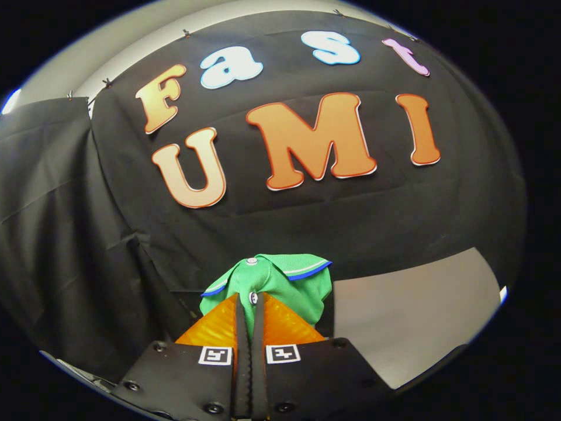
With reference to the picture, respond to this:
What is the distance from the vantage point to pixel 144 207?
693 millimetres

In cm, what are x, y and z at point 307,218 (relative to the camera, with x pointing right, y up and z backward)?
(9.0, -3.1, -62.9)

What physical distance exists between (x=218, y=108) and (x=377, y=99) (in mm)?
525

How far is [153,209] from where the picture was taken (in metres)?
0.707

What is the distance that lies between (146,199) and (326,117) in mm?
792

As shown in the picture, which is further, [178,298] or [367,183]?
[178,298]

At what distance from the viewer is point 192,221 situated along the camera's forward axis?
0.701 meters

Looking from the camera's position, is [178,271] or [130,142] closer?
[130,142]

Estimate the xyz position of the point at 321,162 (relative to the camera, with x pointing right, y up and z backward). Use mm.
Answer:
(128, 166, -556)

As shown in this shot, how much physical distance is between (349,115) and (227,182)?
471 mm

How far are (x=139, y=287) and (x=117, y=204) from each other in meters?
0.459

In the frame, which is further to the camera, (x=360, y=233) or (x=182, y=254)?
(x=182, y=254)

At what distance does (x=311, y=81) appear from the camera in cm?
46.4

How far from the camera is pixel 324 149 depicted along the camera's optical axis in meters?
0.541

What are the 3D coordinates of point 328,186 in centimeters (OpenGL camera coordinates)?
(15.2, 8.6, -58.2)

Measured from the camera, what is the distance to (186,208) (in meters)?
0.682

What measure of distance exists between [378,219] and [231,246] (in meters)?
0.552

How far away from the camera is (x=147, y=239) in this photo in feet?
2.277

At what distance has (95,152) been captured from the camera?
1.848 feet

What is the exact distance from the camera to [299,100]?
494mm

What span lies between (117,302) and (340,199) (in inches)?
40.76
